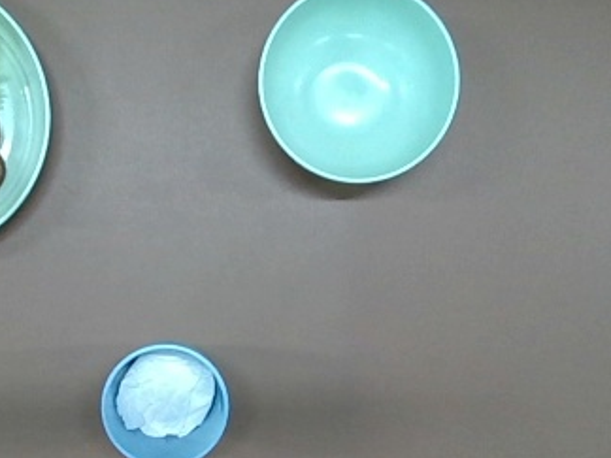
Query: Along the viewing direction, how far away is the spot at pixel (110,44)? Answer in cm.
Result: 54.0
Query: Give me the direct distance from the slate blue cup seen at (165,406) to the spot at pixel (363,100). Answer in cm.
Result: 26.1
Query: Depth reading at the spot at pixel (129,181)? Answer in cm.
Result: 53.8
Query: How far away does the spot at pixel (515,249) sit from the point where this was shot? Answer in cm.
Result: 57.7
Query: Give me the depth of the spot at pixel (374,389). Answer in cm.
Result: 55.7
